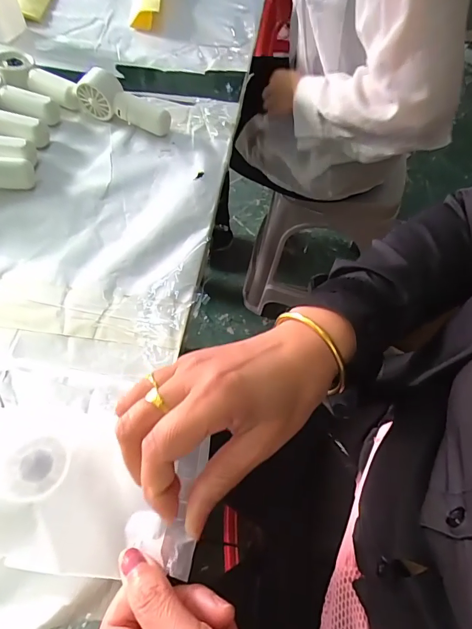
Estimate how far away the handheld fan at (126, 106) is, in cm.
47.2
